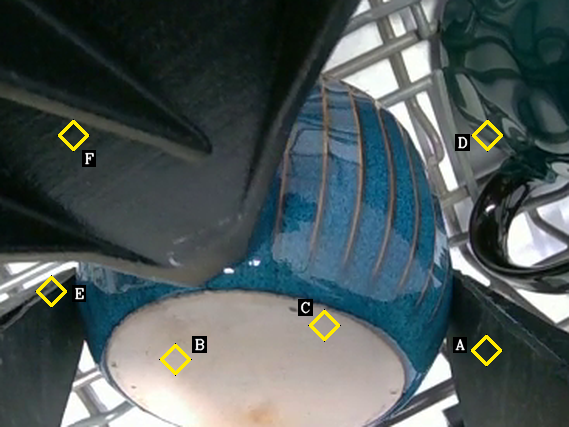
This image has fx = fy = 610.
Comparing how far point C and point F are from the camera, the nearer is point F.
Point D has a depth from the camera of 7.5 inches.
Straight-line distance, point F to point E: 2.9 inches.
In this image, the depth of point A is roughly 4.5 inches.
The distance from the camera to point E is 5.0 inches.
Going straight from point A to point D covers 3.7 inches.
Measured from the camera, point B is 4.8 inches away.
